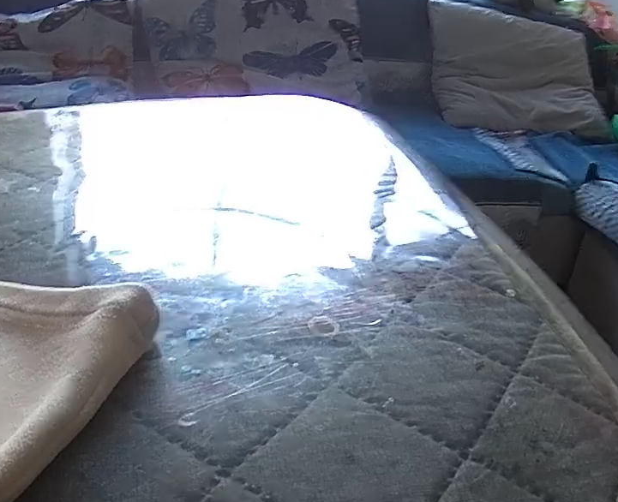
In camera coordinates, pixel 252,70 has a depth of one hundred seventy-four centimetres.
Pixel 555,236 appears at a camera distance of one hundred fifty-four centimetres.
From where the picture was taken, pixel 597,126 is about one hundred eighty-five centimetres away.
